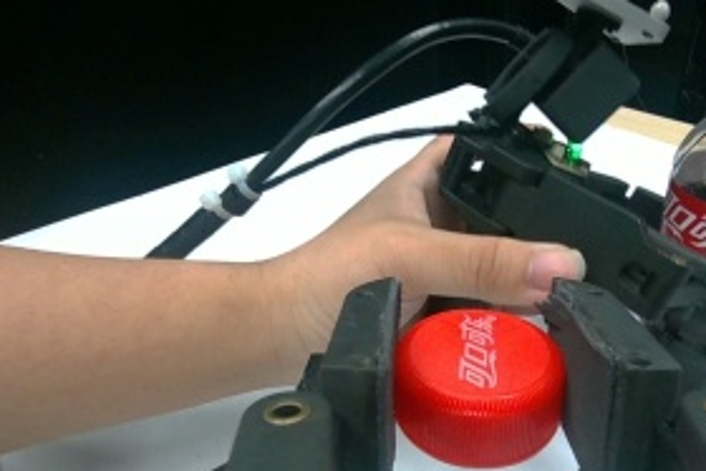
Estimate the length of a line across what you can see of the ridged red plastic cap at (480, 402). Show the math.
Actual span: about 2.8 cm
Opposite edges: (480, 308), (480, 467)
Span in pixels = 467 - 308 = 159 px
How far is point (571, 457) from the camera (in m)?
0.23
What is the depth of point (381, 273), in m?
0.19
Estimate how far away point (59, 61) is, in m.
0.83
